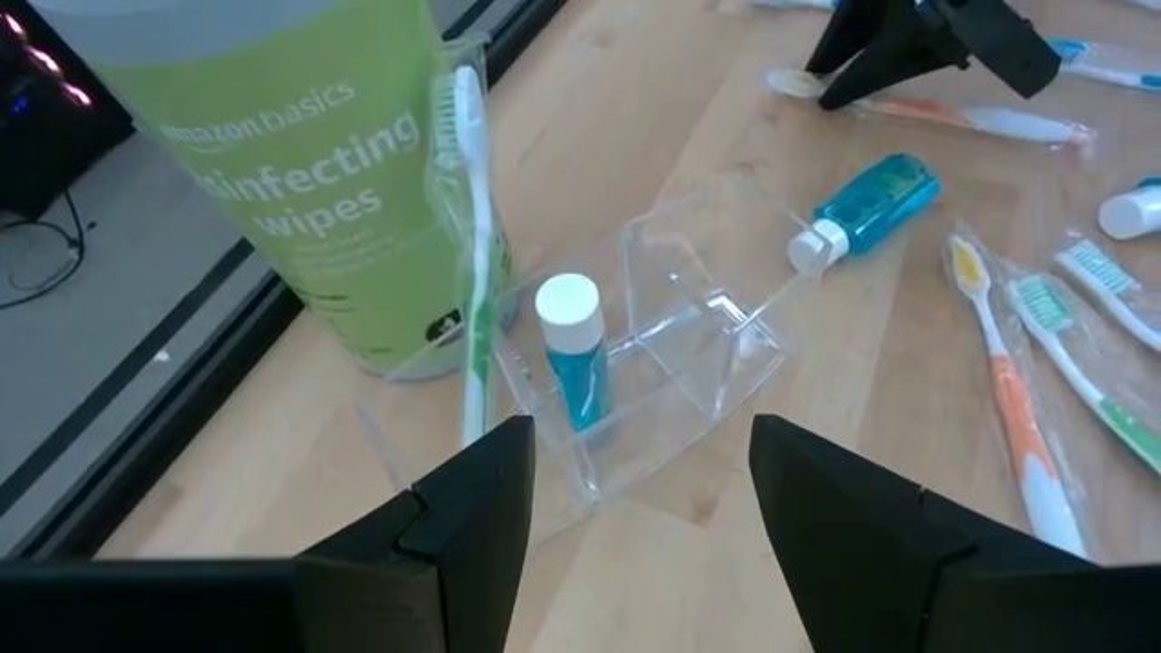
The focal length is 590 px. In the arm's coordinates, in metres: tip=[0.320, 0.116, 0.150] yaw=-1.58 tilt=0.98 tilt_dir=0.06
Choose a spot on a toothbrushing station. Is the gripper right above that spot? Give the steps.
Toothbrushing station: pixel (681, 354)
Going straight down, the gripper lands at: (650, 606)
Gap right in the picture ≈ 0.023 m
Gap up in the picture ≈ 0.114 m
Picture right, in the arm's axes = (cos(yaw), sin(yaw)) = (cos(-1.58), sin(-1.58)) = (-0.009, -1.000)
Picture up, in the arm's axes = (-sin(yaw), cos(yaw)) = (1.000, -0.009)
Move = gap right · picture right + gap up · picture up = 0.023 · (-0.009, -1.000) + 0.114 · (1.000, -0.009) = (0.114, -0.024) m
Target = tip + move = (0.320, 0.116) + (0.114, -0.024) = (0.434, 0.092) m
Length of the move = √(0.114² + (-0.024)²) = 0.116 m
Lined up (within 0.02 m)? 0.116 ≥ 0.02, so no
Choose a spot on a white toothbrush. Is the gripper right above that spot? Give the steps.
White toothbrush: pixel (476, 236)
Going straight down, the gripper lands at: (650, 606)
Gap right in the picture ≈ -0.051 m
Gap up in the picture ≈ 0.094 m
Picture right, in the arm's axes = (cos(yaw), sin(yaw)) = (cos(-1.58), sin(-1.58)) = (-0.009, -1.000)
Picture up, in the arm's axes = (-sin(yaw), cos(yaw)) = (1.000, -0.009)
Move = gap right · picture right + gap up · picture up = -0.051 · (-0.009, -1.000) + 0.094 · (1.000, -0.009) = (0.094, 0.050) m
Target = tip + move = (0.320, 0.116) + (0.094, 0.050) = (0.414, 0.166) m
Length of the move = √(0.094² + 0.050²) = 0.106 m
Lined up (within 0.02 m)? 0.106 ≥ 0.02, so no
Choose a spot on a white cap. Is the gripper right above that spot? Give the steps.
White cap: pixel (570, 305)
Going straight down, the gripper lands at: (650, 606)
Gap right in the picture ≈ -0.021 m
Gap up in the picture ≈ 0.075 m
Picture right, in the arm's axes = (cos(yaw), sin(yaw)) = (cos(-1.58), sin(-1.58)) = (-0.009, -1.000)
Picture up, in the arm's axes = (-sin(yaw), cos(yaw)) = (1.000, -0.009)
Move = gap right · picture right + gap up · picture up = -0.021 · (-0.009, -1.000) + 0.075 · (1.000, -0.009) = (0.075, 0.020) m
Target = tip + move = (0.320, 0.116) + (0.075, 0.020) = (0.395, 0.136) m
Length of the move = √(0.075² + 0.020²) = 0.078 m
Lined up (within 0.02 m)? 0.078 ≥ 0.02, so no
